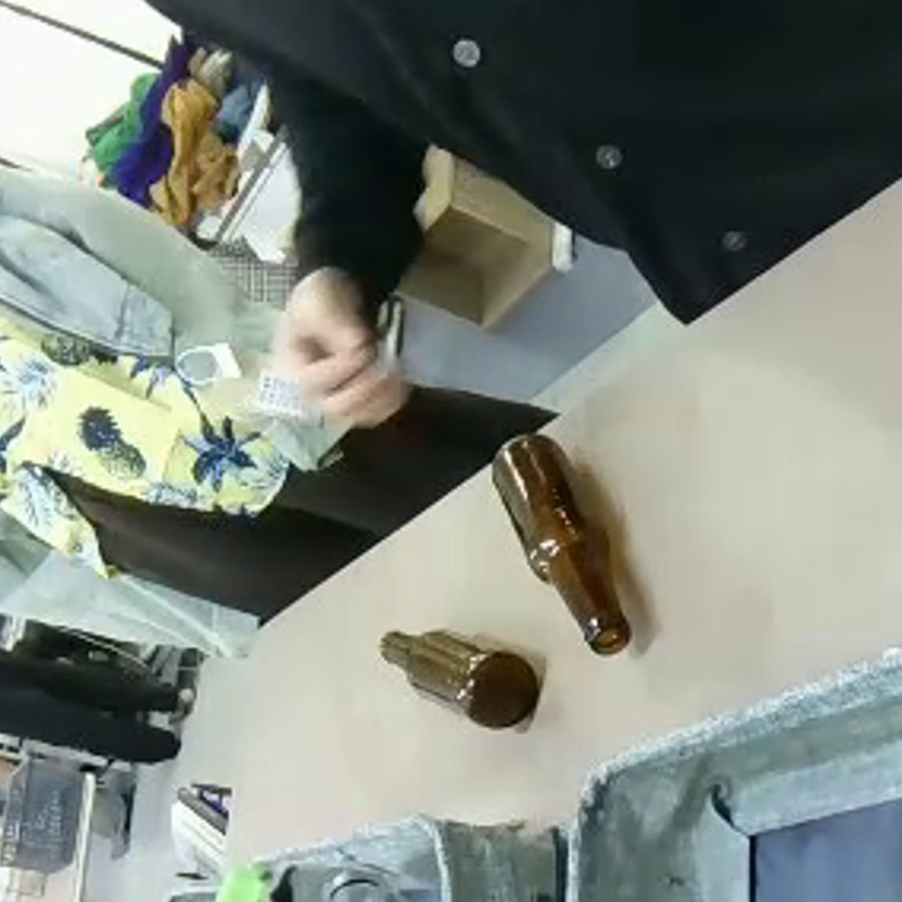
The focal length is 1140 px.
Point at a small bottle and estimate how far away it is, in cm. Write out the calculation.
Location: (531, 468)
Edge pixels: (530, 564), (601, 528)
Size in pixels = √((601 − 530)² + (564 − 528)²) = 80 px
Physical size ≈ 5.0 cm
Depth = focal length × physical size ÷ size in pixels = 1140 × 5.0 ÷ 80 = 71.2 cm
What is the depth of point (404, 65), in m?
0.570
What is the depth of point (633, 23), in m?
0.538
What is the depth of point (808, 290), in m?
0.635
